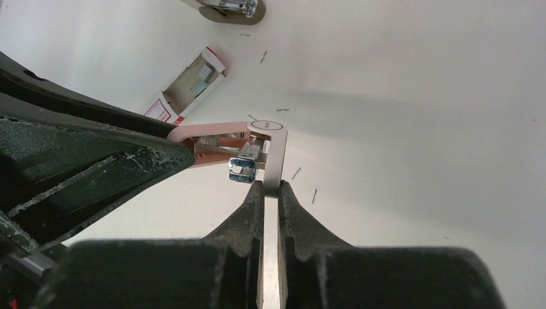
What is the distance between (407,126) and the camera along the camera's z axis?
208 millimetres

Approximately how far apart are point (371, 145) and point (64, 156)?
19.4 centimetres

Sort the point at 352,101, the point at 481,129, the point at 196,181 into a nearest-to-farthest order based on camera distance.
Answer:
the point at 481,129, the point at 352,101, the point at 196,181

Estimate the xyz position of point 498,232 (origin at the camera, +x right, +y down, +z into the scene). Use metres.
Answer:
(0.146, 0.051, 0.180)

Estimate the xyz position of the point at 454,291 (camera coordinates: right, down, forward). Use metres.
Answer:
(0.020, 0.015, 0.030)

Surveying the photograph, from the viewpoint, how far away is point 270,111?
0.255m

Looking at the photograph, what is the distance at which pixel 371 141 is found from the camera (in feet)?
0.713

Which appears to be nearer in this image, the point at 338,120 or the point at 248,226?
the point at 248,226

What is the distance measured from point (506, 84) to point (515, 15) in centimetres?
4.9

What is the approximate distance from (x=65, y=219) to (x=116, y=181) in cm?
2.8

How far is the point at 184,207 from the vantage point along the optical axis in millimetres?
282

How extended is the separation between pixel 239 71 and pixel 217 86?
27 millimetres

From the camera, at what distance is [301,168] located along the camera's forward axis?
23.8 centimetres

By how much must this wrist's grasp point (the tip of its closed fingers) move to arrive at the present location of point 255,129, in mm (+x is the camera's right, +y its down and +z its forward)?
(-10, -32, 20)

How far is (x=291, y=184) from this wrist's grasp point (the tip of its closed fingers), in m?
0.092

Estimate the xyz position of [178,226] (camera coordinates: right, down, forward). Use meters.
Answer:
(-0.100, 0.074, 0.282)

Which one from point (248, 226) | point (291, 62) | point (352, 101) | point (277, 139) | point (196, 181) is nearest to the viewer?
point (248, 226)

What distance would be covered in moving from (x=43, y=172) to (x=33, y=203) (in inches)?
0.57

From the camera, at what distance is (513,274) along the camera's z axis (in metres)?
0.174

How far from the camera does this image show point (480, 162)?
18.8 cm

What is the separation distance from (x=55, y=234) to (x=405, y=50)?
0.823 ft

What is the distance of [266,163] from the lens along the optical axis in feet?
0.456

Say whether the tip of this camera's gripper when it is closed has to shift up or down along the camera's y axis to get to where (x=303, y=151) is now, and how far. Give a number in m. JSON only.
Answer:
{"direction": "up", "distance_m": 0.020}

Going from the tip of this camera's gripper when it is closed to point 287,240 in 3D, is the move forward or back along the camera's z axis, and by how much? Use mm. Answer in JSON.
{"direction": "back", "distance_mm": 76}

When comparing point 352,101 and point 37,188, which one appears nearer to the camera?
point 37,188

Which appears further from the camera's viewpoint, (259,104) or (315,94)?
(259,104)

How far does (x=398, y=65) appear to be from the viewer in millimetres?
215
